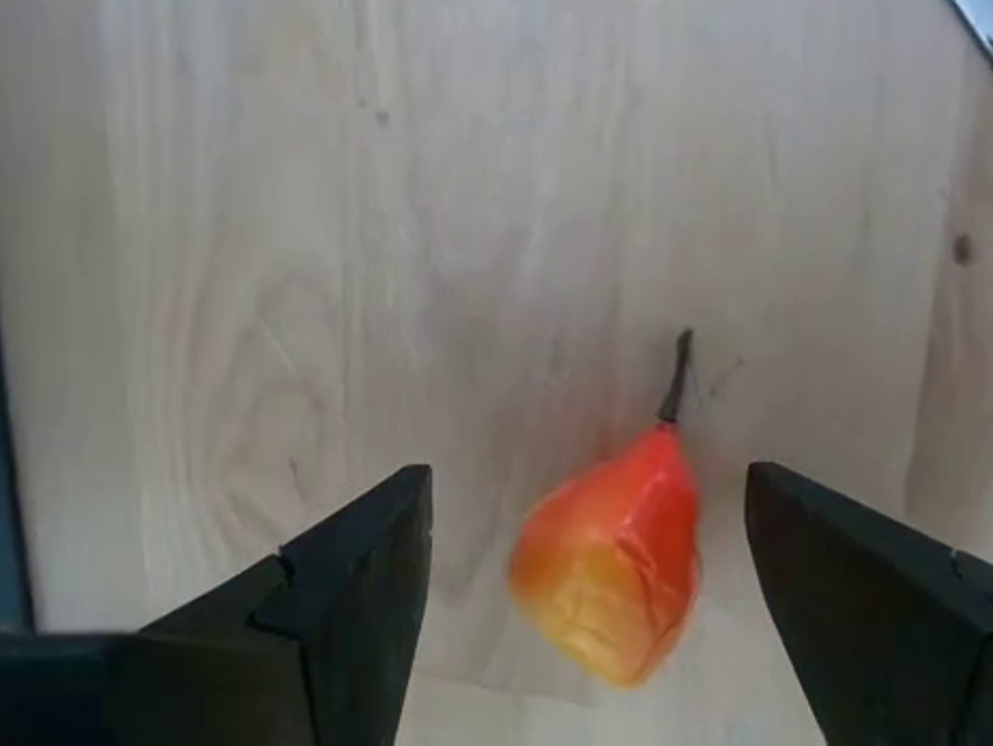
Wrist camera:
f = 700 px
how much distance between gripper fingers and the orange fruit at <611, 553>
=> Measured at the fingertips, my distance to the orange fruit at <611, 553> is 0.021 meters.
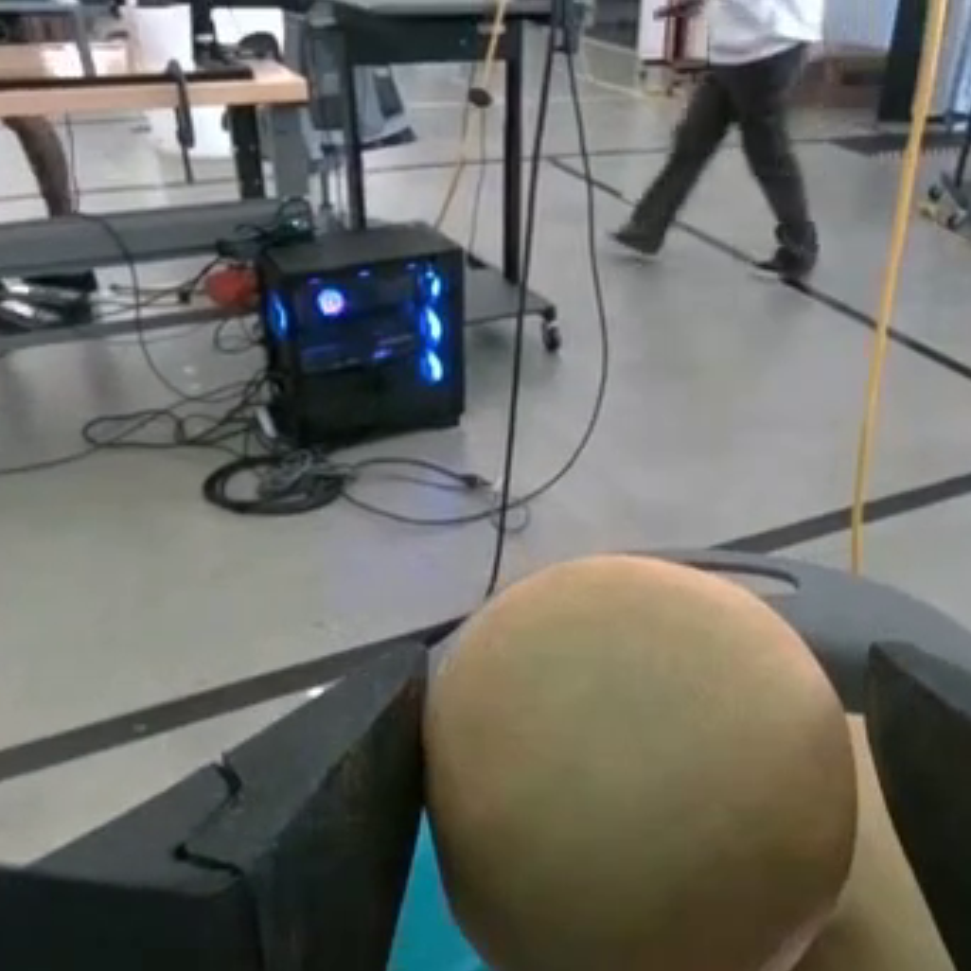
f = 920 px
how much distance between gripper fingers and the olive-brown oval fruit at <637, 776>
=> Measured at the fingertips, my distance to the olive-brown oval fruit at <637, 776> is 0.023 meters.
